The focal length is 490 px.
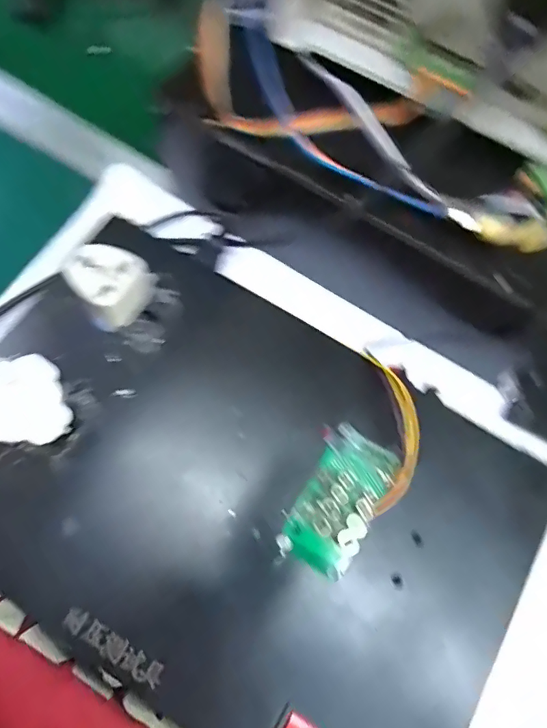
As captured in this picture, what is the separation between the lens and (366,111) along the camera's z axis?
0.943 feet

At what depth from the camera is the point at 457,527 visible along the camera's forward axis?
11.62 inches

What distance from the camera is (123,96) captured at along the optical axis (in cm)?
49.2

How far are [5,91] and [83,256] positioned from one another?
0.261m

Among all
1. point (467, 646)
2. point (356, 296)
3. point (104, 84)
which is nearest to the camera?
point (467, 646)

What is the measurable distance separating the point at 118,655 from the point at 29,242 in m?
0.333

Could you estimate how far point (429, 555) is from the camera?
293mm

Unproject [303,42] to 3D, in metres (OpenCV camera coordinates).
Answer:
(0.019, -0.201, 0.304)

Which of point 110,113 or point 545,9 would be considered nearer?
point 545,9

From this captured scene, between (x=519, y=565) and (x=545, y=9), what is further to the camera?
(x=519, y=565)

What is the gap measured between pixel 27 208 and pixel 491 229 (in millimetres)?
354

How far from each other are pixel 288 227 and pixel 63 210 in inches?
7.89

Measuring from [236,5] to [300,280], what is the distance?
0.205 metres

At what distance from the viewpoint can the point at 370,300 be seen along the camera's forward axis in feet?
1.247

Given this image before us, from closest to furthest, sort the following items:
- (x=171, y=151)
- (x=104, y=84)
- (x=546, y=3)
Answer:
(x=546, y=3), (x=171, y=151), (x=104, y=84)

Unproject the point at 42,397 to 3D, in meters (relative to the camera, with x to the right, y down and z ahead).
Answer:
(-0.123, 0.018, 0.258)

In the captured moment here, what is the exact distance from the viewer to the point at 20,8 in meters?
0.473

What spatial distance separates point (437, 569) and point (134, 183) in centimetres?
36.9

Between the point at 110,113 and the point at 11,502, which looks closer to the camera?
the point at 11,502

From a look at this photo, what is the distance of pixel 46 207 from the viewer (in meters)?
0.411

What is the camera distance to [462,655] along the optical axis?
0.874 ft

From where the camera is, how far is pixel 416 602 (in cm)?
28.3

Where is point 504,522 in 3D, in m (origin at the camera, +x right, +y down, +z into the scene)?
(0.138, 0.094, 0.290)
